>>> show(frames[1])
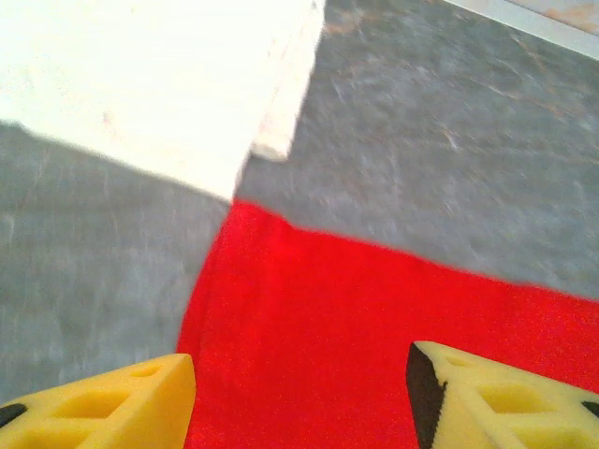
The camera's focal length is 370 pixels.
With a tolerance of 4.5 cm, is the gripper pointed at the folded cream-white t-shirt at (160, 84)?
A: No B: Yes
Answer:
A
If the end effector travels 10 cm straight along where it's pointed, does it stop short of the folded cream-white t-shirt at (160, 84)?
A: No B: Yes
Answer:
B
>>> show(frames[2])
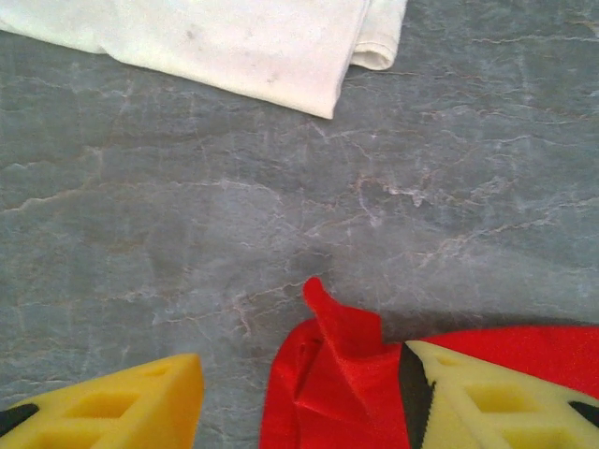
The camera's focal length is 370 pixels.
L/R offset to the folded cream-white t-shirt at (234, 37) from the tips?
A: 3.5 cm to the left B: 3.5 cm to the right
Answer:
A
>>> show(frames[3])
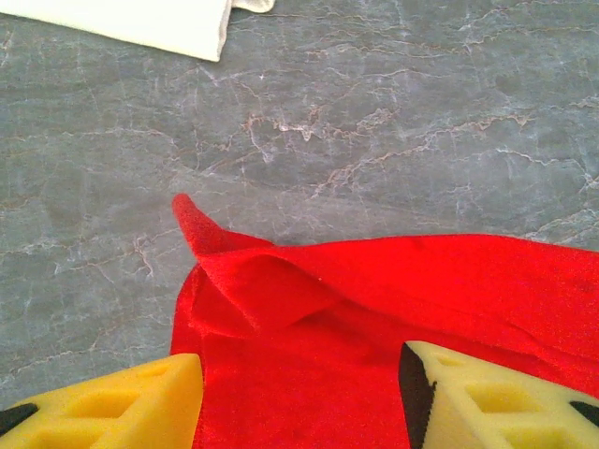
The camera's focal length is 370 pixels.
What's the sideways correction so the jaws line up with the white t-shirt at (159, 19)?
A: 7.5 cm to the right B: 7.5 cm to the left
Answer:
B
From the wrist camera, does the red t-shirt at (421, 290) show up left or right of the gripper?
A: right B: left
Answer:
A
